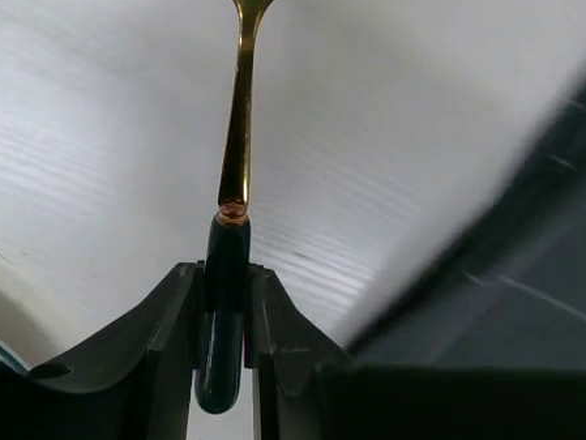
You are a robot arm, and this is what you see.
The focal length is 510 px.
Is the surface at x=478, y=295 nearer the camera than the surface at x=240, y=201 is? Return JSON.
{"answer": false}
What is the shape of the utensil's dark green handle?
The handle is long and slender with a rounded end.
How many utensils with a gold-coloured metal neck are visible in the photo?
There is one such utensil visible.
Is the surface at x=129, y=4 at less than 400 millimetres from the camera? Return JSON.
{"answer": true}
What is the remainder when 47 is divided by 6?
The remainder is 5.
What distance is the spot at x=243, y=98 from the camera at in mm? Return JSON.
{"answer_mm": 115}
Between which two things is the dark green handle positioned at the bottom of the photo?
Between the black gripper fingers
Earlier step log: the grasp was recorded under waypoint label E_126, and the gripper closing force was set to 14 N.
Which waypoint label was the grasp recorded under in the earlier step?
E_126
